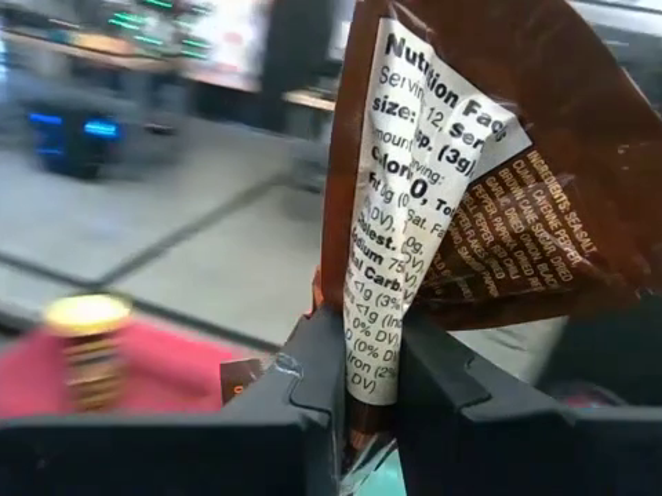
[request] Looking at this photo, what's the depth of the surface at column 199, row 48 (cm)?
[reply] 379.8 centimetres
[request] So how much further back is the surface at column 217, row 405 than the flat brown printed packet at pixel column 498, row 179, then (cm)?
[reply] 31.9 centimetres
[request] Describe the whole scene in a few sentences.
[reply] A dark gripper holds a crumpled brown packet with a white nutrition label and printed ingredients. At the lower left, a jar with a yellow lid sits by something red, possibly a bin or tray. The blurry background shows a grey floor, some tables, a dark object with blue lights and green lights near the top.
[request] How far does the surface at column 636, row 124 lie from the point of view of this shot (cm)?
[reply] 8.4 centimetres
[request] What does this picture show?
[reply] A gripper is holding up a brown seasoning packet in a blurry indoor room.
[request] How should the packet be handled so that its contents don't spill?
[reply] Grip it gently and keep it upright.
